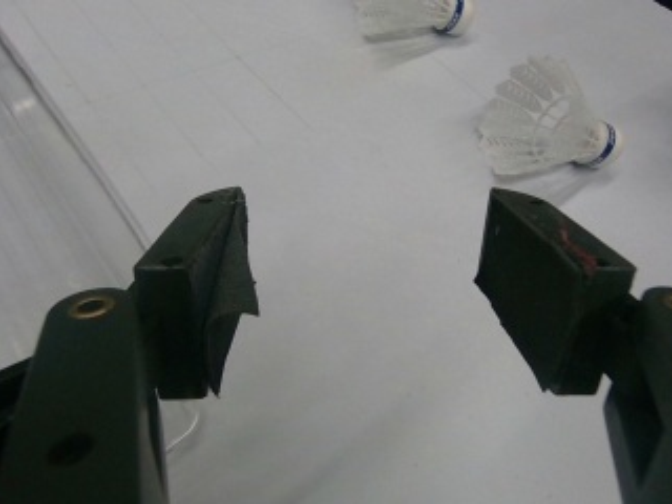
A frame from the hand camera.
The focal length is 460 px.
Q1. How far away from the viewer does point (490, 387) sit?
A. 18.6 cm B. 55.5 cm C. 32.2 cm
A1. A.

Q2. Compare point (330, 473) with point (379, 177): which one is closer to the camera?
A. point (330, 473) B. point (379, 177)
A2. A.

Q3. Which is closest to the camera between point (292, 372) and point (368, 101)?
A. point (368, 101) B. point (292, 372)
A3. B.

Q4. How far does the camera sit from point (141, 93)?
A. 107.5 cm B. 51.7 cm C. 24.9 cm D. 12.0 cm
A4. C.

